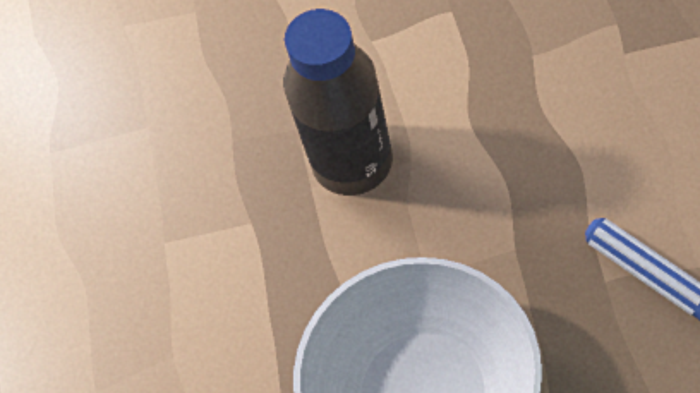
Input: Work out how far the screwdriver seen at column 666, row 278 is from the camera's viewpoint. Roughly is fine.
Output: Depth: 53 cm.
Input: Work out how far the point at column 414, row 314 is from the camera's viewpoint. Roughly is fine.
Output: Depth: 55 cm.
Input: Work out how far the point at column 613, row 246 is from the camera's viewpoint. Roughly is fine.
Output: Depth: 54 cm.
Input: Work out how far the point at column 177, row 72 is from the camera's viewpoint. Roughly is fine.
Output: Depth: 64 cm.
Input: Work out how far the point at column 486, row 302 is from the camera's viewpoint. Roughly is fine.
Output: Depth: 53 cm.
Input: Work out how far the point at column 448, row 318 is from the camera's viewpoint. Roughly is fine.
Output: Depth: 54 cm.
